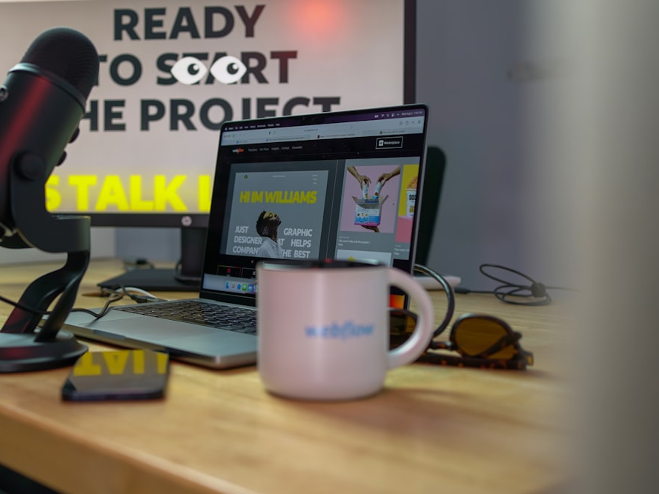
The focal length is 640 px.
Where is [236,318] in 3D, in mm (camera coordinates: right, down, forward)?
(-99, 77, 680)

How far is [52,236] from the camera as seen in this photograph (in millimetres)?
534

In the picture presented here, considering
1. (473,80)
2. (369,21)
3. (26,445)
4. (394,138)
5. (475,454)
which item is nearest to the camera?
(475,454)

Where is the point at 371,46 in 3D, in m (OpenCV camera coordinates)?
(0.07, -0.35, 1.11)

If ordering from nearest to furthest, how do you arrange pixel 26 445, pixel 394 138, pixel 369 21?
1. pixel 26 445
2. pixel 394 138
3. pixel 369 21

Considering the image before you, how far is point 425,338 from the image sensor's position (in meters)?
0.44

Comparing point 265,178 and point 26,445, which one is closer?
point 26,445

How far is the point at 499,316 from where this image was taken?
83 centimetres

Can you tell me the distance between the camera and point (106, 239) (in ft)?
5.82

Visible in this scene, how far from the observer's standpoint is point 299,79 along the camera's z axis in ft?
3.75

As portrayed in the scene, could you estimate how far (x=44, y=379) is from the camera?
480mm

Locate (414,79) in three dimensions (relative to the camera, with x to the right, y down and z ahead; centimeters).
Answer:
(14, -28, 109)

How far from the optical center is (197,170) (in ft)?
3.81

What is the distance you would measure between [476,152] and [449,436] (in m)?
1.42

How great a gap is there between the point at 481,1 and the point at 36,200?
1.43 metres

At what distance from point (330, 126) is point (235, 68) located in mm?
469

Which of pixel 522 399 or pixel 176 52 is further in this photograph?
pixel 176 52

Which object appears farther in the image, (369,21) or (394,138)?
(369,21)

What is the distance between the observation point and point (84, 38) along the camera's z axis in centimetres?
56

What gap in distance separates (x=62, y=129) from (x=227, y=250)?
1.00 feet

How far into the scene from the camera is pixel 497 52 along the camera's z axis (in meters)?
1.64

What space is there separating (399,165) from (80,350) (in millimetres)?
371

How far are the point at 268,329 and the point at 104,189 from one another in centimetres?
86
